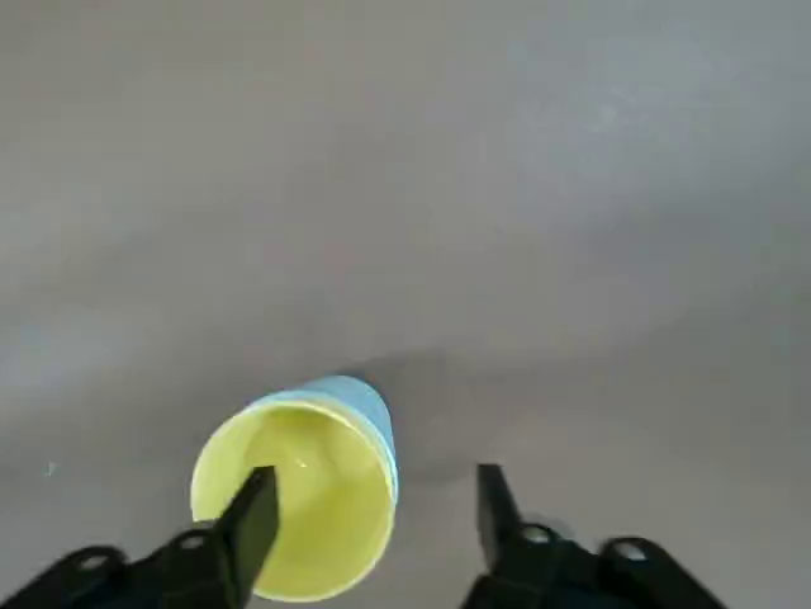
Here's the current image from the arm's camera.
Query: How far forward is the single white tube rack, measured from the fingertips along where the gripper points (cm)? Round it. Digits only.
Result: no single white tube rack in this image
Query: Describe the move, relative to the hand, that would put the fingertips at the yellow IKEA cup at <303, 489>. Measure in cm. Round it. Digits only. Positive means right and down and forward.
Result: [-4, +4, +6]
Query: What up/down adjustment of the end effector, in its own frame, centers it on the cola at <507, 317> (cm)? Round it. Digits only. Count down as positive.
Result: not in this picture
